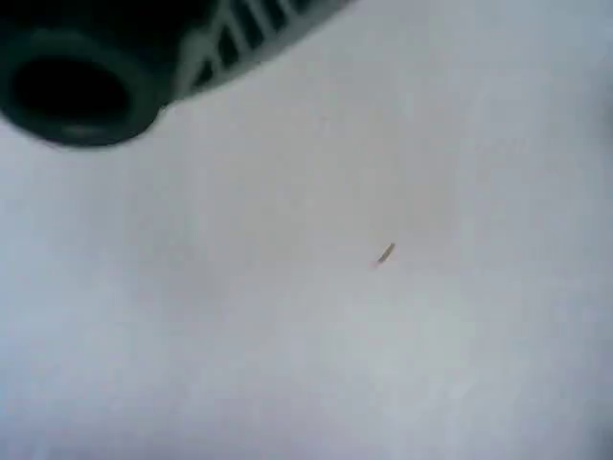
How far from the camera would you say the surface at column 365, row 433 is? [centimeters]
around 20.8 cm
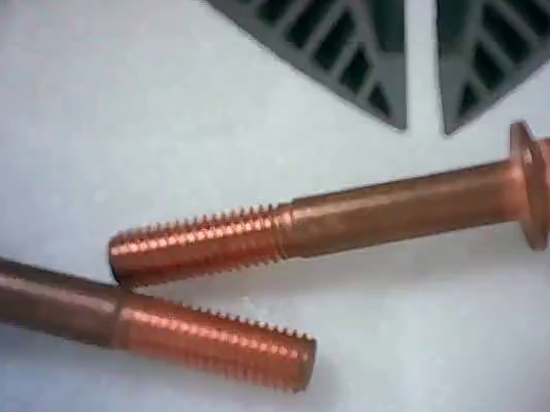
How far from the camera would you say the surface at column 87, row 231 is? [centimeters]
around 17.4 cm
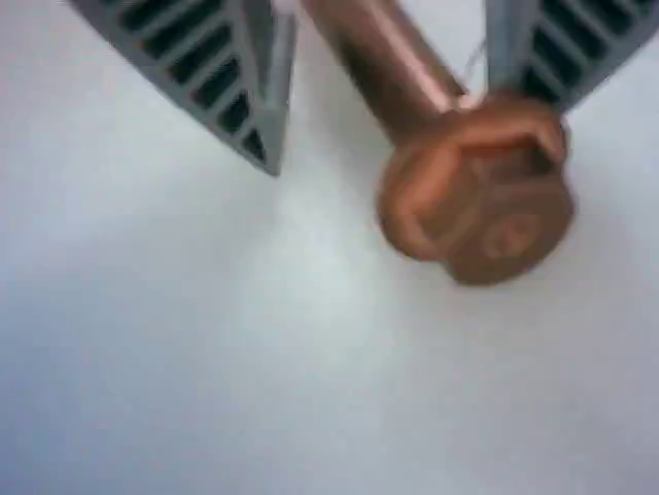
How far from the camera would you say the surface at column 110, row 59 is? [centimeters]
around 11.1 cm
